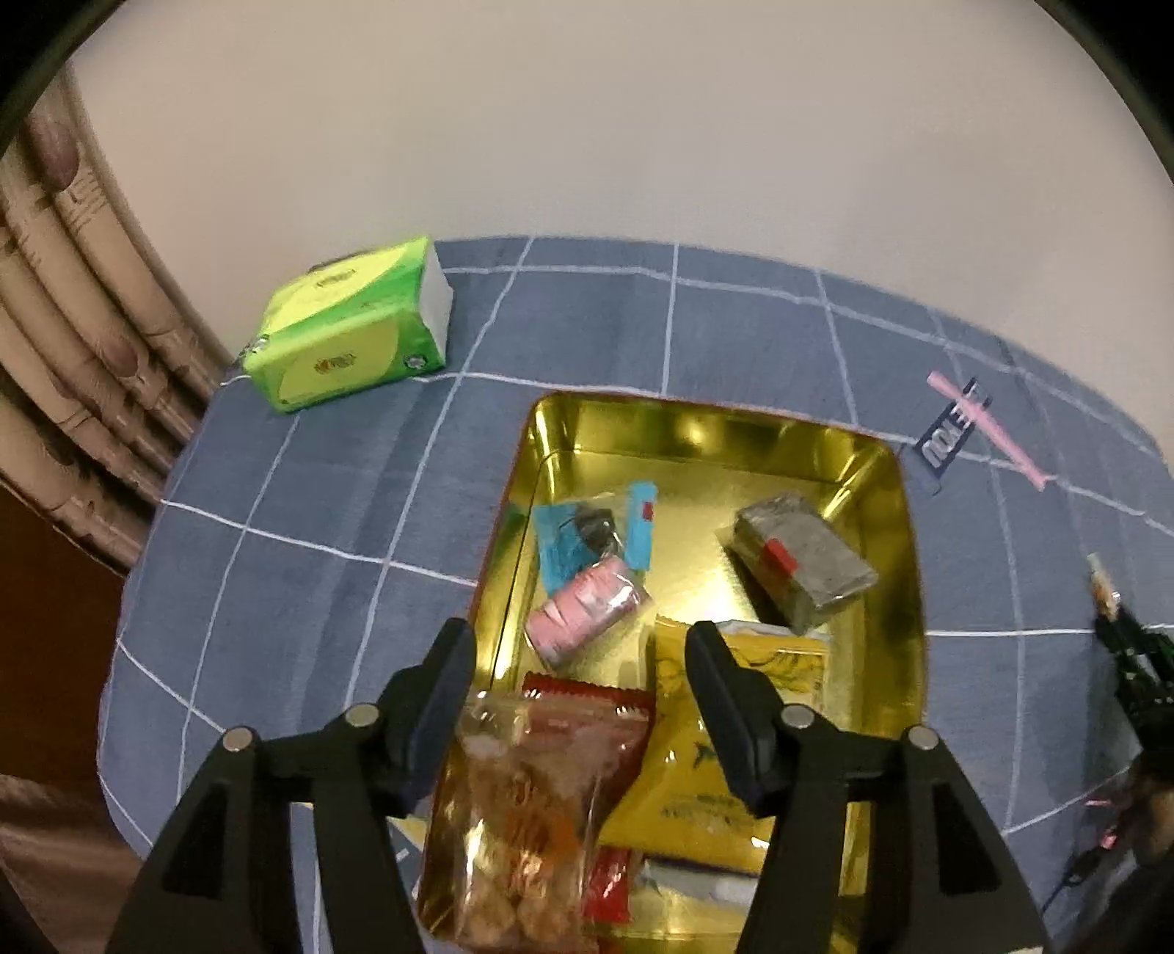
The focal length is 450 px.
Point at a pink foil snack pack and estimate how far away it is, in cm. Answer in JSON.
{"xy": [605, 591], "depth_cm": 17.1}
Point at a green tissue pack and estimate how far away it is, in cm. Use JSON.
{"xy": [365, 319], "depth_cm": 22.5}
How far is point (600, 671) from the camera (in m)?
0.186
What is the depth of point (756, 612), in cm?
19.3
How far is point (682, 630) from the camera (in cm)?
17.2
